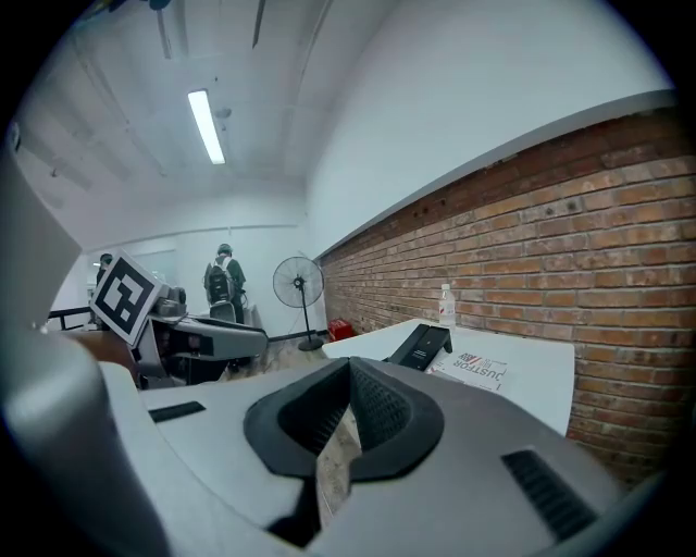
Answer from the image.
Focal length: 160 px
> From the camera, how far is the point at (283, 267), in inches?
100.3 in
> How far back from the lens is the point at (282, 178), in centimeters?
297.1 cm
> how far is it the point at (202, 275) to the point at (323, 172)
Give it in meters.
2.719 m
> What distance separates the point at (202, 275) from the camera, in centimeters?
239.3 cm
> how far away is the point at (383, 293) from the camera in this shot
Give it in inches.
51.6 in
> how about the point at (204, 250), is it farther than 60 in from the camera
yep
